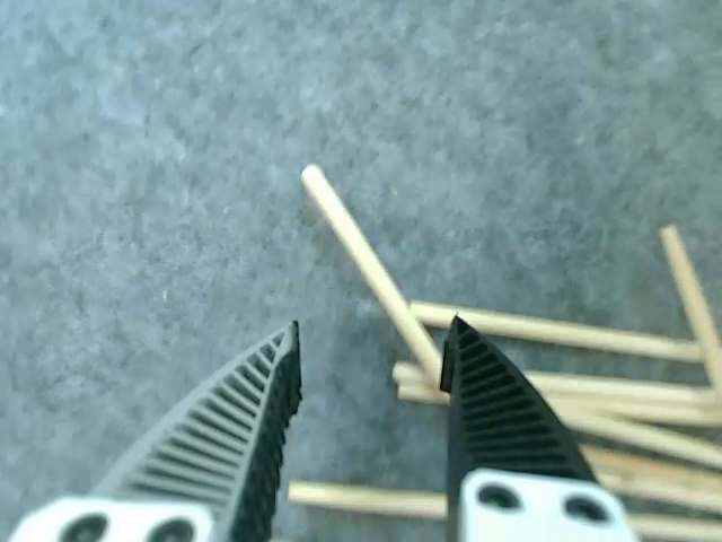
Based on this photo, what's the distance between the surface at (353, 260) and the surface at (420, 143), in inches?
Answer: 1.6 in
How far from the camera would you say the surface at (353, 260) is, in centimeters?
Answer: 15.0 cm
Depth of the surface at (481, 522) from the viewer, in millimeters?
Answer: 71 mm
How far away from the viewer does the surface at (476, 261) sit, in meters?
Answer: 0.153 m
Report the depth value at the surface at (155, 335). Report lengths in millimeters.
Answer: 151 mm
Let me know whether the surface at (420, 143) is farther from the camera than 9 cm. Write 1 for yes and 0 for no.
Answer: 1
